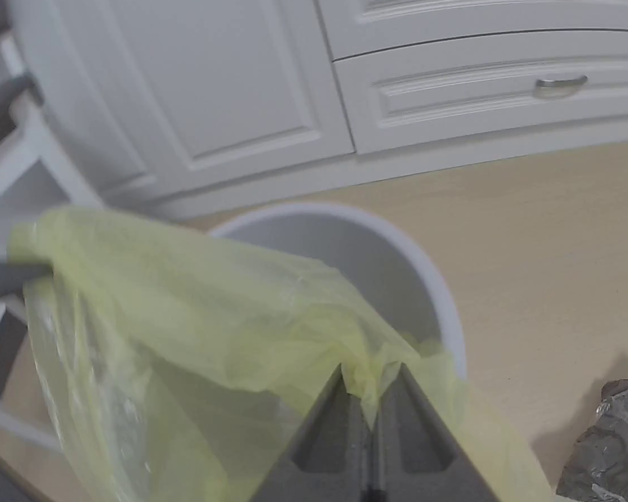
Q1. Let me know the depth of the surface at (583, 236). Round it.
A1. The depth is 0.34 metres.

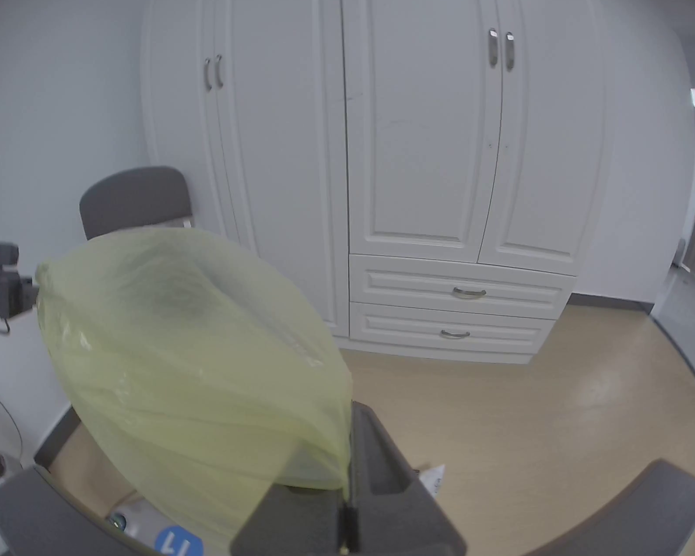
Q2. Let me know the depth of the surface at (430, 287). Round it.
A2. The depth is 0.71 metres.

